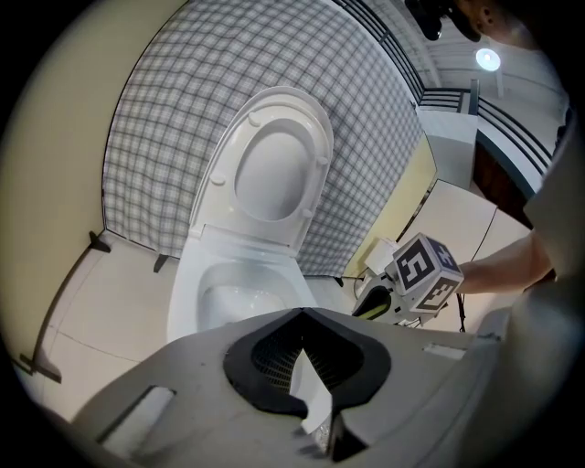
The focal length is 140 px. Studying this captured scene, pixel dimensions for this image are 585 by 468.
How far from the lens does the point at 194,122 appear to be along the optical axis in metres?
0.399

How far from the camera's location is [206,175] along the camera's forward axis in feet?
1.012

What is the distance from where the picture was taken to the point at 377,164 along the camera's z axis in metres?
0.814

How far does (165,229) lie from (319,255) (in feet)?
3.314

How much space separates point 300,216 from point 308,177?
0.134 m

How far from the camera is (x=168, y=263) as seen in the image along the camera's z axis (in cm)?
62.0

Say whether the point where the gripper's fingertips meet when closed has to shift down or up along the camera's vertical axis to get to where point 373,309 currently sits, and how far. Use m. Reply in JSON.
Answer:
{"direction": "down", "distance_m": 0.085}

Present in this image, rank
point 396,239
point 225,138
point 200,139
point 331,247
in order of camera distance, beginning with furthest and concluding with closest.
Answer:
point 396,239 > point 331,247 > point 200,139 > point 225,138

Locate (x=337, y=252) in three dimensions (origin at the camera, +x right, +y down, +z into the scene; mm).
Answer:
(375, 156, 1140)

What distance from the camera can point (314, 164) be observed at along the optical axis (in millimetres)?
419

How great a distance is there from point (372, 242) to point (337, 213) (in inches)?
26.83

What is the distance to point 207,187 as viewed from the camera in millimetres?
323

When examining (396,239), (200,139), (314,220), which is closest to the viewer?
(200,139)

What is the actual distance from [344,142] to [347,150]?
54 millimetres

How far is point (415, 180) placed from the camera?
1.090 meters

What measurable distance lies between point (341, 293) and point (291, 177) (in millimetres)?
1178

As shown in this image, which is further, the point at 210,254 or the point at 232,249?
the point at 232,249

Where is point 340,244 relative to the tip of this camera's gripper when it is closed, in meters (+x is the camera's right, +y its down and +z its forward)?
(0.374, 0.028, 0.984)

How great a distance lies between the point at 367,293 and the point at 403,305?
0.257 ft

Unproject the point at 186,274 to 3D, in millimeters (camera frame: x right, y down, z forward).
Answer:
(-230, 86, 245)

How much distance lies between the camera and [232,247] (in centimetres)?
38.7

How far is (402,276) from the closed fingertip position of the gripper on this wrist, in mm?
148

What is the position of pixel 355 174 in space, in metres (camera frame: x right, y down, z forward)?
(0.388, -0.383, 0.790)

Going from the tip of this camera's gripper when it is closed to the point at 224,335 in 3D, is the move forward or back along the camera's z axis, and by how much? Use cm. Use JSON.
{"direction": "back", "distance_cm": 5.1}

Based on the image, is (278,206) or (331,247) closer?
(278,206)

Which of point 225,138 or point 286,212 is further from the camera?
point 286,212

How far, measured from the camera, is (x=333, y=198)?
0.825 m
